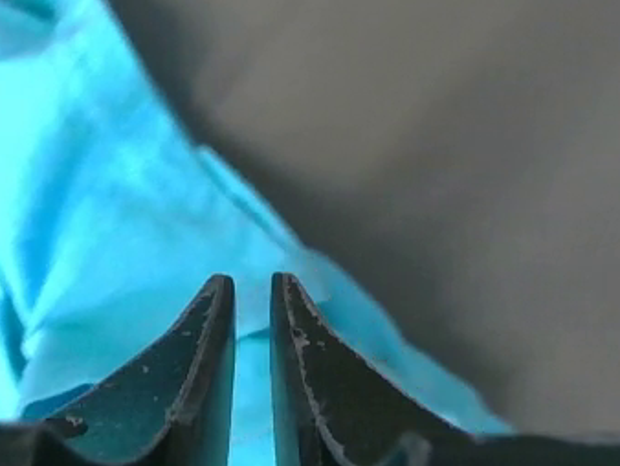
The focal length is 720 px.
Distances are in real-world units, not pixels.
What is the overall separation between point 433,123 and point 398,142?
0.01 m

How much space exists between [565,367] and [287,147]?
10.8cm

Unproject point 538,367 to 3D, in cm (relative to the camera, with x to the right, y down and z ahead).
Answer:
(6.9, 4.1, 22.6)

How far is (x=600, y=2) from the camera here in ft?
0.64

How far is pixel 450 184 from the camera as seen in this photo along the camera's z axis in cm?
21.4

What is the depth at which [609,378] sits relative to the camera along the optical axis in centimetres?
22.4

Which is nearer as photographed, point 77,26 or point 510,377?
point 77,26

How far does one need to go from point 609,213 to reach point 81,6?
161 mm

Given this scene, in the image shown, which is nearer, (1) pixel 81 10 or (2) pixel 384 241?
(1) pixel 81 10

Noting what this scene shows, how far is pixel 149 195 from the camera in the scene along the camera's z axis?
0.21 m

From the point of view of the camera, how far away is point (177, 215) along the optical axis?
209mm

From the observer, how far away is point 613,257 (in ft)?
0.70

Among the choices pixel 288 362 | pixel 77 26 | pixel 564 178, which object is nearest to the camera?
pixel 288 362

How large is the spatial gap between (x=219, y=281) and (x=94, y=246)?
85mm

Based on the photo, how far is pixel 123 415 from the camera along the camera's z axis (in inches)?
3.05

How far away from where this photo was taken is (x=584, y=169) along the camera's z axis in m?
0.21

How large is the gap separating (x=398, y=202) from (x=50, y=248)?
0.10m

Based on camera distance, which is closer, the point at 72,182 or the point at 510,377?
the point at 72,182

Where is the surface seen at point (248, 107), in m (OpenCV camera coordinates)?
(-0.019, -0.038, 0.216)

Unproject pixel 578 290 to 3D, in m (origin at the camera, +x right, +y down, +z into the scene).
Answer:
(0.079, 0.017, 0.218)

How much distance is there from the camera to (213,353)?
0.10 meters

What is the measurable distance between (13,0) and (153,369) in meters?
0.17

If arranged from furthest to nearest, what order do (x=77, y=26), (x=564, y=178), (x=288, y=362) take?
(x=564, y=178), (x=77, y=26), (x=288, y=362)
